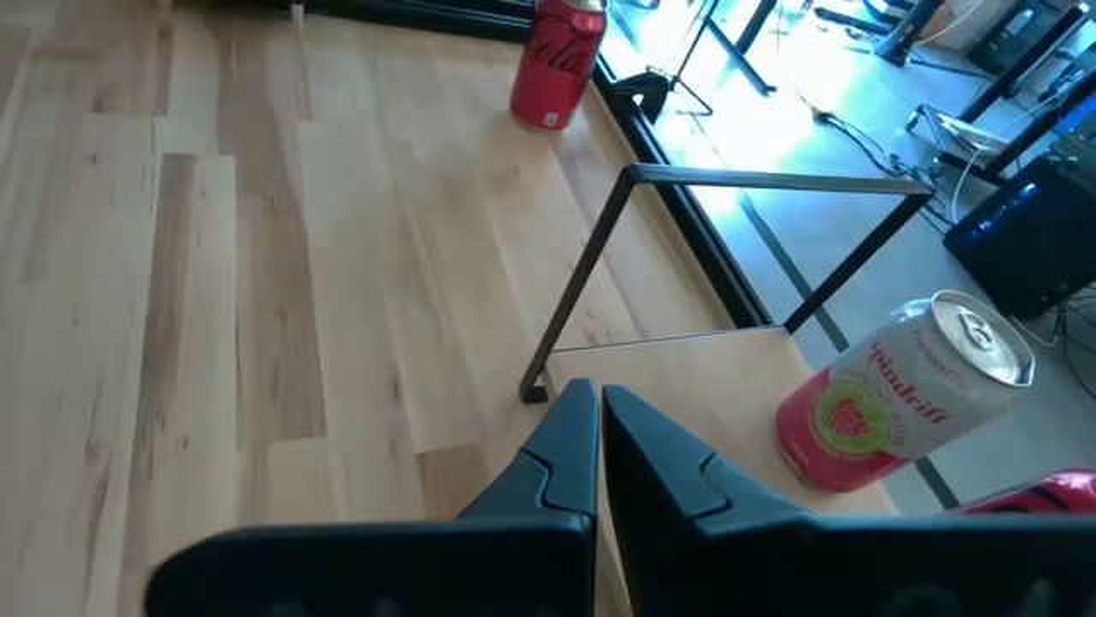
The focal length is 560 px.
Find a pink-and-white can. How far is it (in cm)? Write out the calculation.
Pixel: (889, 398)
Edge pixels: (868, 334), (932, 449)
Span in the image = √((932 − 868)² + (449 − 334)²) = 132 px
Real span ≈ 6.2 cm
Depth = focal length × real span ÷ span in the image = 560 × 6.2 ÷ 132 = 26.3 cm
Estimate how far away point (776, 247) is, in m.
2.148
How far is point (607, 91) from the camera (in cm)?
62.5
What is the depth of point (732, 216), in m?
2.188
